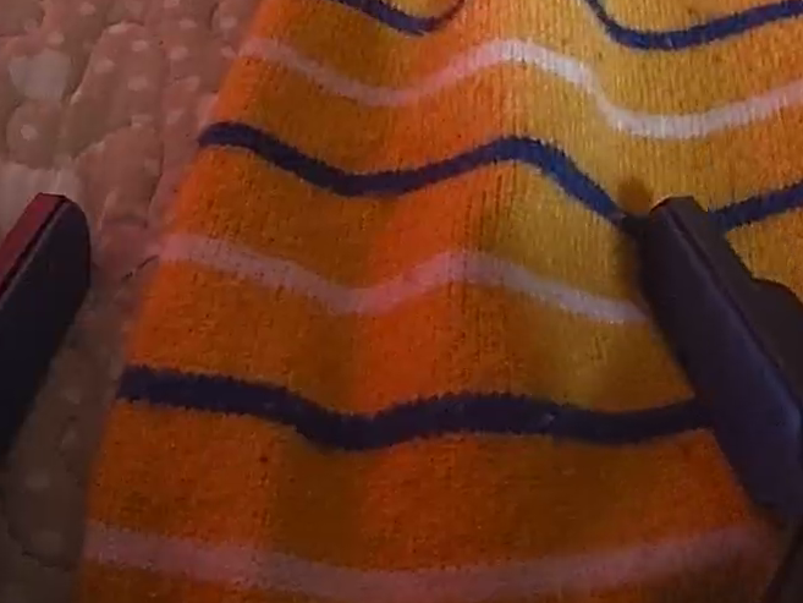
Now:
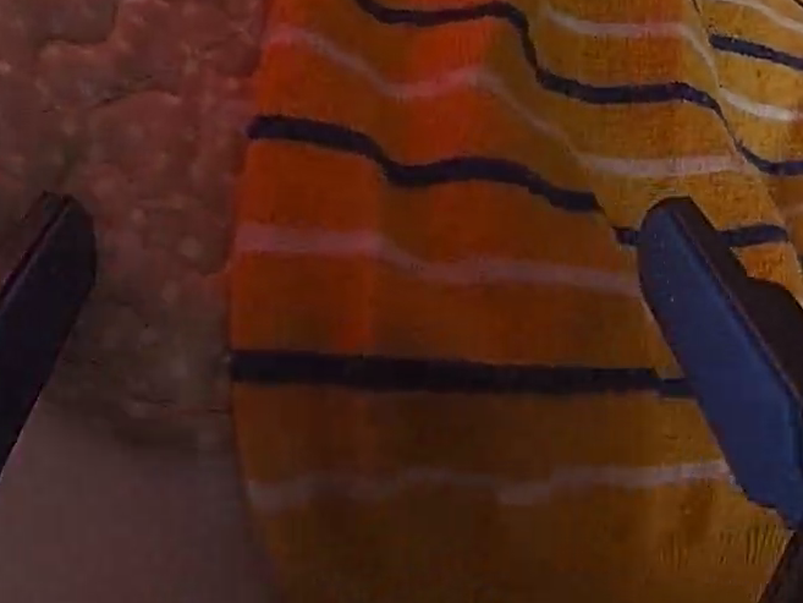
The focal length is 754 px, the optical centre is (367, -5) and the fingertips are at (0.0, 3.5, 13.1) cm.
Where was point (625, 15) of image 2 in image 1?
[743, 88]
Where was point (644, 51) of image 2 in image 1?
[778, 136]
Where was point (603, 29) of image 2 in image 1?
[714, 120]
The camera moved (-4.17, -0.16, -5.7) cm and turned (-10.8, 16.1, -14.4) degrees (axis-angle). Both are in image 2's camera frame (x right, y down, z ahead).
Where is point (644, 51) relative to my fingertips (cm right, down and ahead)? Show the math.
Match in image 1: (778, 136)
Lens distortion: too large to triangulate
Estimated depth ≈ 18.8 cm
Right of the camera ≈ 7.3 cm
Down from the camera ≈ 1.5 cm
Offset = (right, down, depth) − fingertips = (7.3, 1.5, 18.8) − (0.0, 3.5, 13.1) = (7.3, -2.0, 5.7) cm
Would closing now pinch that exact spot? no
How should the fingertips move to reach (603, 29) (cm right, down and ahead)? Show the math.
Match in image 1: (714, 120)
Lens distortion: significant, but it mostly cancels in the depth
With the camera's turn undone = (714, 120) rotated by (10.8, -16.1, 14.4) degrees = (458, 22)
Shift in x = 458 − 603 = -145 px
Pixels from centre = 458 − 367 = 91 px
Depth = (focal length × move right − pixels from centre × move ahead) / shift = (754 × (-4.17) − 91 × (-5.7)) / (-145) = (-3144.18 − (-518.7)) / (-145) = -2625.48 / (-145) = 18.1 cm
Right of the camera ≈ 5.9 cm
Down from the camera ≈ 0.9 cm
Offset = (right, down, depth) − fingertips = (5.9, 0.9, 18.1) − (0.0, 3.5, 13.1) = (5.9, -2.6, 5.0) cm
Would closing now pinch that exact spot? no
